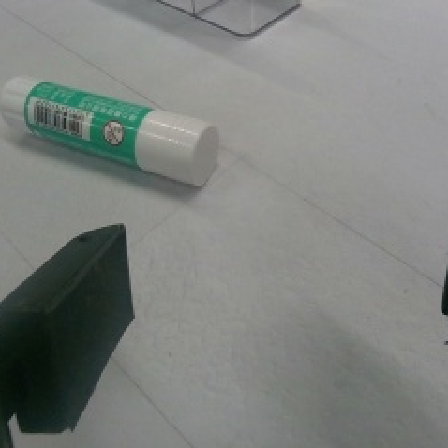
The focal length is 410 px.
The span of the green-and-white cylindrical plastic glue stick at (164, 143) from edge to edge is 2.3 centimeters.
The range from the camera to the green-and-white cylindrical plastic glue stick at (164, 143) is 15.7 centimeters.
